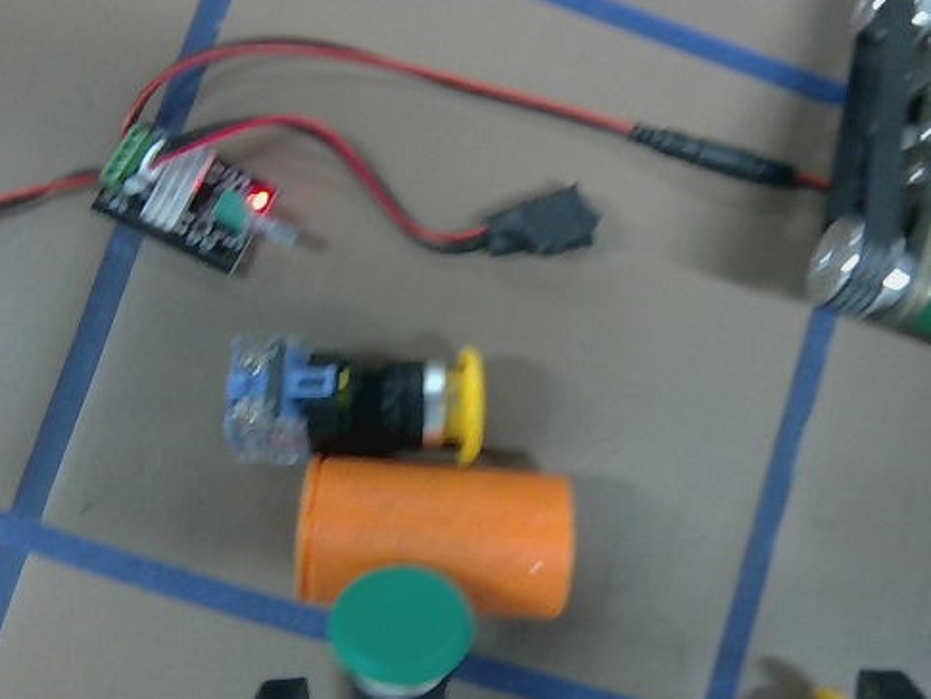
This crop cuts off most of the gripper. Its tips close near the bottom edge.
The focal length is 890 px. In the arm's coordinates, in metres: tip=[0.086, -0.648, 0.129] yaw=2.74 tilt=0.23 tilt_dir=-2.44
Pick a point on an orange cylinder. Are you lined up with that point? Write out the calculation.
Orange cylinder: at (490, 527)
Spot straight below the gripper: (518, 611)
Gap right in the picture ≈ -0.008 m
Gap up in the picture ≈ 0.024 m
Picture right, in the arm's axes = (cos(yaw), sin(yaw)) = (cos(2.74), sin(2.74)) = (-0.920, 0.391)
Picture up, in the arm's axes = (-sin(yaw), cos(yaw)) = (-0.391, -0.920)
Move = gap right × picture right + gap up × picture up = -0.008 × (-0.920, 0.391) + 0.024 × (-0.391, -0.920) = (-0.002, -0.025) m
Goal = tip + move = (0.086, -0.648) + (-0.002, -0.025) = (0.084, -0.673) m
Distance to move = √((-0.002)² + (-0.025)²) = 0.025 m
Lined up (within 0.02 m)? 0.025 ≥ 0.02, so no
